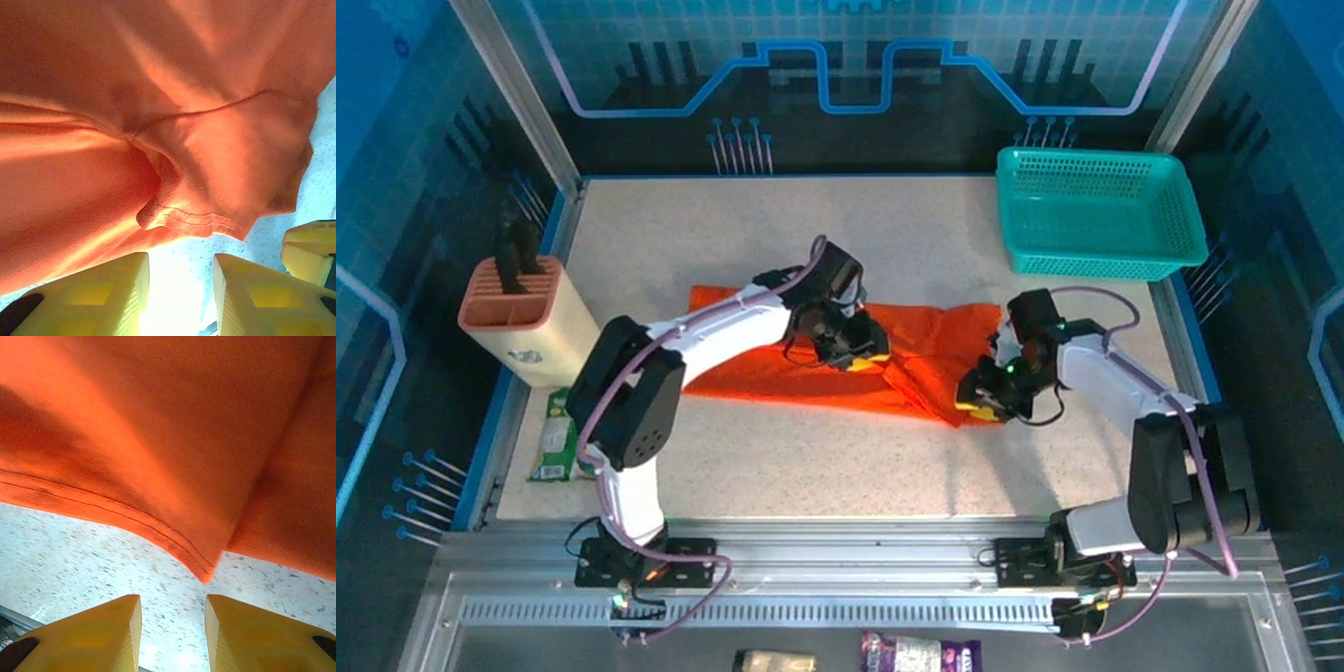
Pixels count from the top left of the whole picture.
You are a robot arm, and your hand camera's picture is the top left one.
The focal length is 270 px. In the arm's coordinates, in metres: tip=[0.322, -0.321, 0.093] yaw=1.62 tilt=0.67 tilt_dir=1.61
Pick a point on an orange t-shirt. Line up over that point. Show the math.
Orange t-shirt: at (93, 140)
Where the gripper would land: (96, 182)
Gap right in the image ≈ 0.002 m
Gap up in the image ≈ 0.022 m
Image right, in the arm's axes = (cos(yaw), sin(yaw)) = (cos(1.62), sin(1.62)) = (-0.049, 0.999)
Image up, in the arm's axes = (-sin(yaw), cos(yaw)) = (-0.999, -0.049)
Move = gap right · image right + gap up · image up = 0.002 · (-0.049, 0.999) + 0.022 · (-0.999, -0.049) = (-0.022, 0.001) m
Goal = tip + move = (0.322, -0.321) + (-0.022, 0.001) = (0.300, -0.320) m
Distance to move = √((-0.022)² + 0.001²) = 0.022 m
Lined up to begin with (within 0.02 m)? 0.022 ≥ 0.02, so no
